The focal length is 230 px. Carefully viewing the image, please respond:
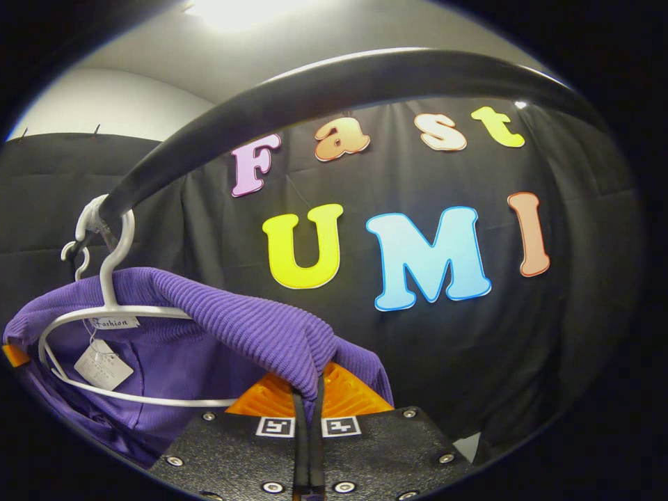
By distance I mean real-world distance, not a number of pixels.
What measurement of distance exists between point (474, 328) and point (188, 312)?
73.3 centimetres

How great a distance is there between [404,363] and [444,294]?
270mm

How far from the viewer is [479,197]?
59.4cm

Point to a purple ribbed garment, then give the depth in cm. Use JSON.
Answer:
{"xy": [225, 327], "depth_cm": 9.6}

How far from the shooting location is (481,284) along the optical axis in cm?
56.5

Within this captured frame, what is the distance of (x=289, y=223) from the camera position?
78.1cm

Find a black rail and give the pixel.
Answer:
[307, 98]

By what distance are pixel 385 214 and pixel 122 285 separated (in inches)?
26.54

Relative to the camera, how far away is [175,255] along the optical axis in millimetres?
886

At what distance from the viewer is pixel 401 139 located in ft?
2.296

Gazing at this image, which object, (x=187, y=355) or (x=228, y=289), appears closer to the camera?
(x=187, y=355)

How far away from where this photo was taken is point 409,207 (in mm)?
660

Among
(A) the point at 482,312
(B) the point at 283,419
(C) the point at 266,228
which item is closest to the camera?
(B) the point at 283,419

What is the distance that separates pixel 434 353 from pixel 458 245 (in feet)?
1.245

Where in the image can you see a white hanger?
(106, 314)

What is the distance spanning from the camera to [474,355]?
54.5 cm

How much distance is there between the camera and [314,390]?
3.57 inches

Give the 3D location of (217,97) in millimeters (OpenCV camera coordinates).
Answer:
(-1047, -1695, 1429)

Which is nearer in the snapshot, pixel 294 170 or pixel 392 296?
pixel 392 296

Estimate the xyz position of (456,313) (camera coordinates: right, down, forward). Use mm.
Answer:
(375, 210, 577)
